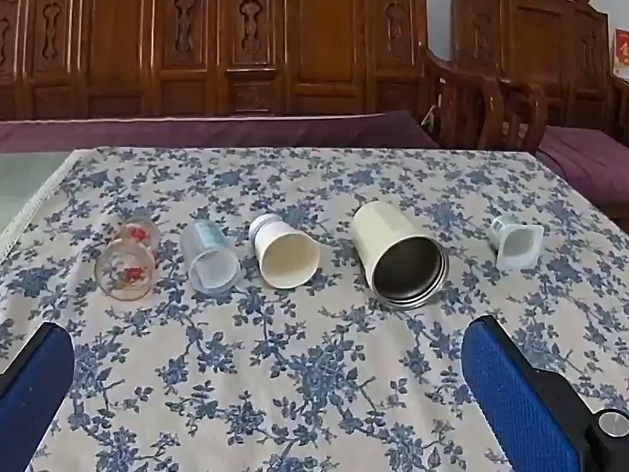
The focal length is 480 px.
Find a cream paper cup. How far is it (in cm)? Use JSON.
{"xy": [284, 250], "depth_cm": 54.1}
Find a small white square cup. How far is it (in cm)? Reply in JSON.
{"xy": [516, 241], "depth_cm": 57.3}
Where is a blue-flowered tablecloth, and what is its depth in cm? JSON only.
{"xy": [270, 400], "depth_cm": 39.8}
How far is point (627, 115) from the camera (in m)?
1.42
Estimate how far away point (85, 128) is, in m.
1.46
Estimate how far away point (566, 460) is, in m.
0.06
